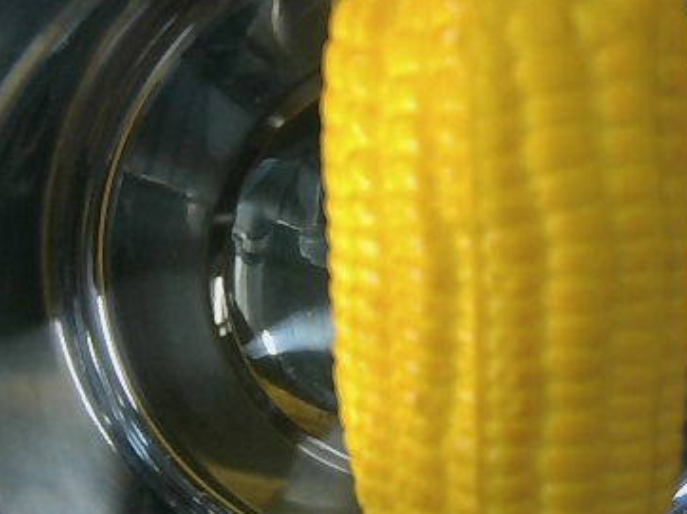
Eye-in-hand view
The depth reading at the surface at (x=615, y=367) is 10.3 cm.
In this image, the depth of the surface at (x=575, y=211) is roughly 9.7 cm.
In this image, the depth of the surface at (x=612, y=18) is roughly 9.5 cm.
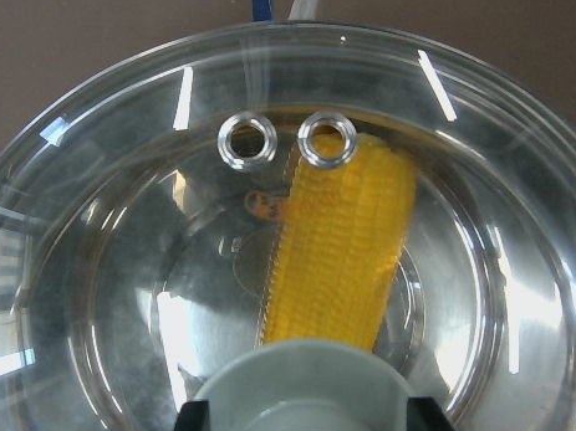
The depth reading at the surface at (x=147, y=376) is 27.2 cm.
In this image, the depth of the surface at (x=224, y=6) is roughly 29.6 cm.
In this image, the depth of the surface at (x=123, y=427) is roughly 26.4 cm.
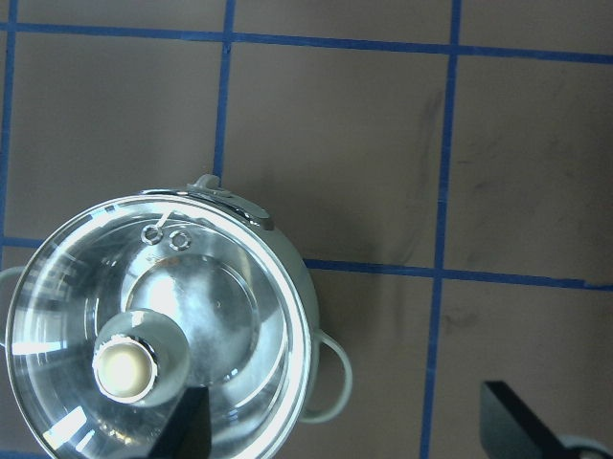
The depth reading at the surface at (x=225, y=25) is 47.7 cm.
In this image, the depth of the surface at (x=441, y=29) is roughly 46.9 cm.
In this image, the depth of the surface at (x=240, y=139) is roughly 47.8 cm.
